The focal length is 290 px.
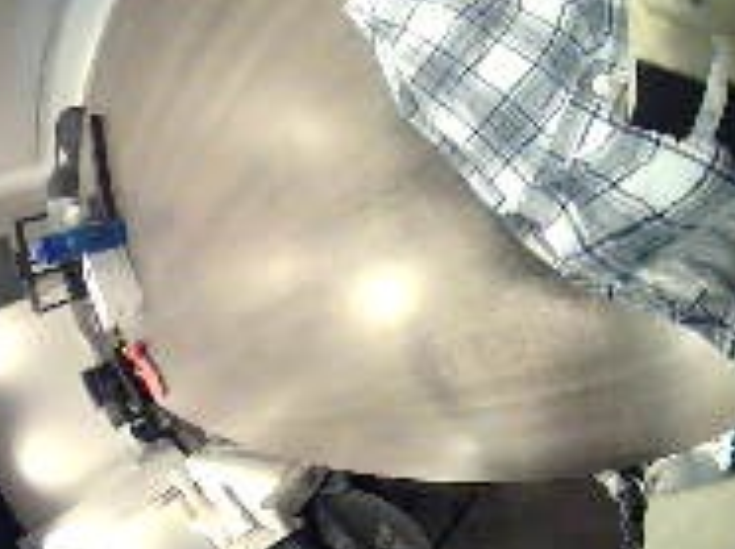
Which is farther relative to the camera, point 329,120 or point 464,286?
point 329,120

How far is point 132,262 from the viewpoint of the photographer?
60.9 centimetres

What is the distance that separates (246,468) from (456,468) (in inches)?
67.46

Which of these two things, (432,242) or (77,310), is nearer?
(432,242)

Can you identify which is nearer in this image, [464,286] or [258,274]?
[464,286]

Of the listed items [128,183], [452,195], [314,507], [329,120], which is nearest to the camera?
[452,195]

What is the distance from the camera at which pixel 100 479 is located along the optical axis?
2.436 metres

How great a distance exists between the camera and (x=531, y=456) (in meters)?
0.230

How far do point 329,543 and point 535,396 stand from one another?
4.809 ft

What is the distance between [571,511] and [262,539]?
178.9cm

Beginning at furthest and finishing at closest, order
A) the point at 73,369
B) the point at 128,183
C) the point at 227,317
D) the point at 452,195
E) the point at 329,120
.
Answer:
1. the point at 73,369
2. the point at 128,183
3. the point at 227,317
4. the point at 329,120
5. the point at 452,195

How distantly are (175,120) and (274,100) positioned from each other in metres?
0.227

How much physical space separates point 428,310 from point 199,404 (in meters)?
0.648

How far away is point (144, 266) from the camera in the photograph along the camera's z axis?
1.861ft

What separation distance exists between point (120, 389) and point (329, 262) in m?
4.333

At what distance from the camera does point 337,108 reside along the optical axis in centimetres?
24.6

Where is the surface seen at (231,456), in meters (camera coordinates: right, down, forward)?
(-0.956, 1.289, 1.729)

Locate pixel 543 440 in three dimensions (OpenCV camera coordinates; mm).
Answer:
(162, 145, 221)

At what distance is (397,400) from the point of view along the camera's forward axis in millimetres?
294

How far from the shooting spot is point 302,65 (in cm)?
24.9

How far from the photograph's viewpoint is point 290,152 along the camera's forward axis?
28.4 cm

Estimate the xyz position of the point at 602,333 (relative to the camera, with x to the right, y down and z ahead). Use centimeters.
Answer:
(17.4, 4.0, 18.3)

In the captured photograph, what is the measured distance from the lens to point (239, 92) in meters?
0.297
